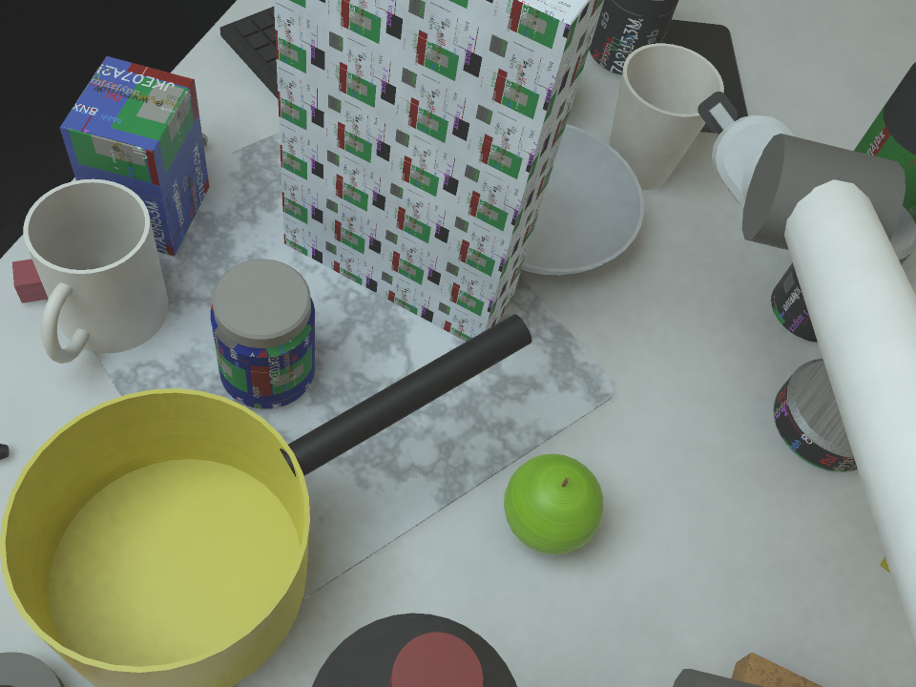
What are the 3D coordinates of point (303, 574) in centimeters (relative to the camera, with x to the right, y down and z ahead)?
(-9.4, 14.2, 58.8)

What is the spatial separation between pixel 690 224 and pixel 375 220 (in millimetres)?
308

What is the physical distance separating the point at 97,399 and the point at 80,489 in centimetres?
8.6

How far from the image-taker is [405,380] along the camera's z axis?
60.0 centimetres

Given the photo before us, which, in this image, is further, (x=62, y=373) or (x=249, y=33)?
(x=249, y=33)

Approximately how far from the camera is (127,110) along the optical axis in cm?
67.2

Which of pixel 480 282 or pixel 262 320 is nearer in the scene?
pixel 262 320

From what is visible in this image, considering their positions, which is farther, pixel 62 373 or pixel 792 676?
pixel 62 373

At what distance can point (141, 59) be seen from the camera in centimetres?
205.9

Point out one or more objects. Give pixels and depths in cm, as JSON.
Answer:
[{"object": "pot", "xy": [187, 525], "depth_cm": 64.1}, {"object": "mug", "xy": [101, 295], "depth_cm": 64.5}]

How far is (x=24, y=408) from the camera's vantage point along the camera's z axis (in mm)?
677

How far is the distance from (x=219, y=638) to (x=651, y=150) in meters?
0.51

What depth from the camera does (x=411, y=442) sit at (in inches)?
27.49

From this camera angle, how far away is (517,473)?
648 millimetres

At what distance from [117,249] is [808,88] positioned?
0.68 m

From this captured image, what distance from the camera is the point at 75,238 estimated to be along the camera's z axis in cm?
69.9

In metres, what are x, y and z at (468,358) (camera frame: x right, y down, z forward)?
(0.006, 0.009, 0.604)

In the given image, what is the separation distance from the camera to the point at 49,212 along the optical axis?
66.0 cm
